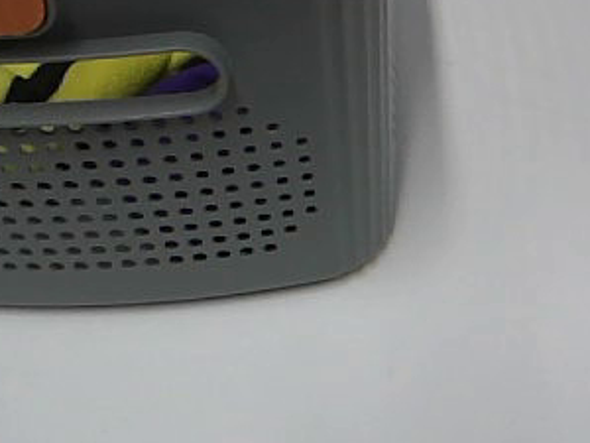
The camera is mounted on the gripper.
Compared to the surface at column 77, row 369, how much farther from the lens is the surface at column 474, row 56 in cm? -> Around 10.8 centimetres.
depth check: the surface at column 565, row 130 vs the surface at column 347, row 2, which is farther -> The surface at column 565, row 130.
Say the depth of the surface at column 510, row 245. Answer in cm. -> Around 44.4 centimetres.
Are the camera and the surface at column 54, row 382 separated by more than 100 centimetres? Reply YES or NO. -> NO.
